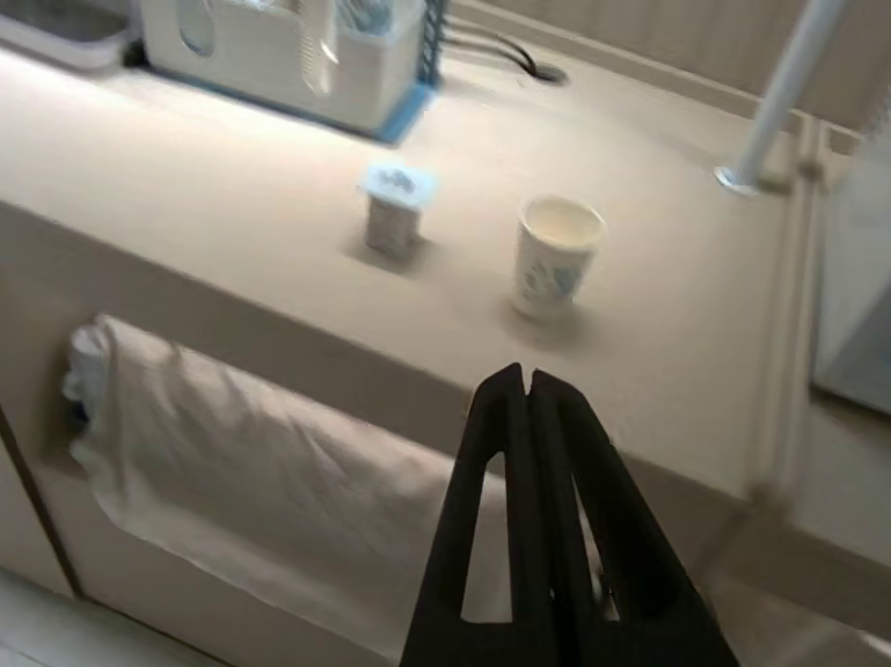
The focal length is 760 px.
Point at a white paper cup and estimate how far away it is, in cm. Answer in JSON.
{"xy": [561, 233], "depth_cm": 63.3}
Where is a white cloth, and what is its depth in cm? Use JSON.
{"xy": [247, 478], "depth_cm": 99.9}
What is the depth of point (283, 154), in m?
0.771
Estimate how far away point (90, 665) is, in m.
1.274
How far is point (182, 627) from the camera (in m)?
1.235
